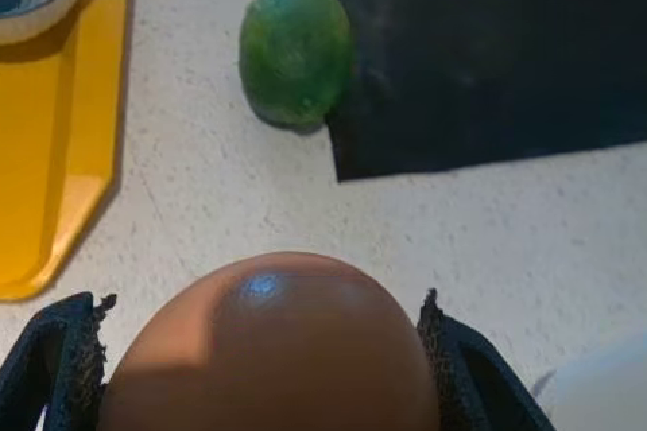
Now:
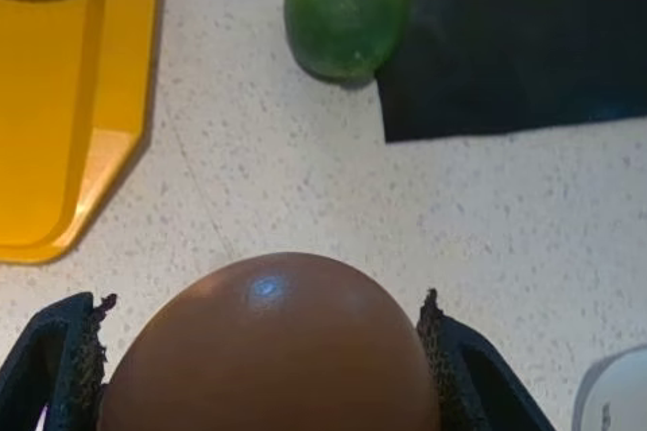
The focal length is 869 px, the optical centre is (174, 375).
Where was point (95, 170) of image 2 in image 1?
[69, 212]
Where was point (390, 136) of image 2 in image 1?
[341, 176]
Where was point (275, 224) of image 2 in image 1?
[238, 258]
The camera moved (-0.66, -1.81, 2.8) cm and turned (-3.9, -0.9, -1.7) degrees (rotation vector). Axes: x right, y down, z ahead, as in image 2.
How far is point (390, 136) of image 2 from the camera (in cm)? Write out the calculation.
Match in image 1: (341, 176)
Lens distortion: small
Without the rotation = (341, 176) rotated by (3.9, 0.9, 1.7) degrees = (365, 117)
Disparity in x = 365 - 390 = -25 px
Pixels from centre = 365 - 174 = 191 px
Depth = (focal length * move right - pixels from centre * move ahead) / disparity = (869 * (-0.66) - 191 * 2.8) / (-25) = (-573.54 - 534.8) / (-25) = -1108.34 / (-25) = 44.3 cm
